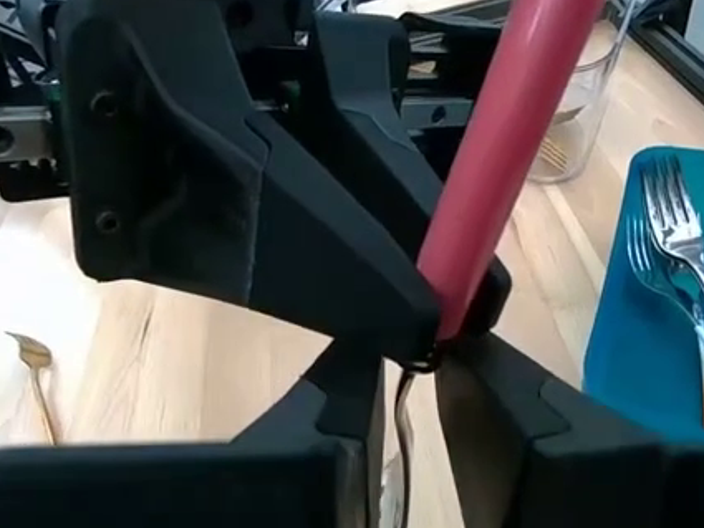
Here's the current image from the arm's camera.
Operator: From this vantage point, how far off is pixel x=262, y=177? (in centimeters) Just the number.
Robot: 9.5
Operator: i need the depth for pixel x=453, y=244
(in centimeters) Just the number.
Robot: 8.3
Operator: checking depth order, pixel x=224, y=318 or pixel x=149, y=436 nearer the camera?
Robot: pixel x=149, y=436
